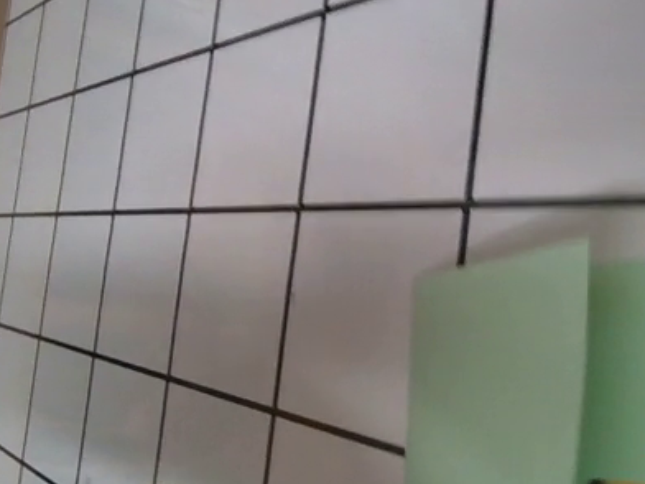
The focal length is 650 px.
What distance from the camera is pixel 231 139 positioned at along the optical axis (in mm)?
377

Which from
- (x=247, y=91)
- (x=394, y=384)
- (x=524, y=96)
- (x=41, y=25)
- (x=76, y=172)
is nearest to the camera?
(x=524, y=96)

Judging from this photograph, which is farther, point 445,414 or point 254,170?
point 254,170

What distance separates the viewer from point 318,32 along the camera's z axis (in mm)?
334

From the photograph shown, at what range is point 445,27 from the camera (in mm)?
273

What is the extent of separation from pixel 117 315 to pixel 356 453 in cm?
23.3

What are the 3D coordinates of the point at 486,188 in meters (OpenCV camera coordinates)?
(0.063, -0.020, 0.246)

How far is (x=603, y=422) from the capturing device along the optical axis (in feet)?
0.650

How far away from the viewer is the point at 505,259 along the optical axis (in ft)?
0.768

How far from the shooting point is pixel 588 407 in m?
0.203

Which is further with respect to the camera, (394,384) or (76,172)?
(76,172)

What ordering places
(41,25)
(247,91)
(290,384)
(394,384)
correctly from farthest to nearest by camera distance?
(41,25)
(247,91)
(290,384)
(394,384)

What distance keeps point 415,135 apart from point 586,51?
0.077 m

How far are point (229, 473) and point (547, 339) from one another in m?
0.191

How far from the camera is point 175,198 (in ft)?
1.350

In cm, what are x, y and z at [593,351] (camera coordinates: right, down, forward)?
(8.9, 3.6, 20.4)

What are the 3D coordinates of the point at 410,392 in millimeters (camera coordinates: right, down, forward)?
(35, 60, 256)

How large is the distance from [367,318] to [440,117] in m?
0.090

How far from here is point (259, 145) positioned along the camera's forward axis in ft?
1.168

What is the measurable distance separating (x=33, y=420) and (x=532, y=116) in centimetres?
45.6

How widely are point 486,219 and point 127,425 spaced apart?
0.281m

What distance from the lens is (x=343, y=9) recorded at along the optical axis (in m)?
0.325

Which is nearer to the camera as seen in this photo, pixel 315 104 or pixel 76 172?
pixel 315 104
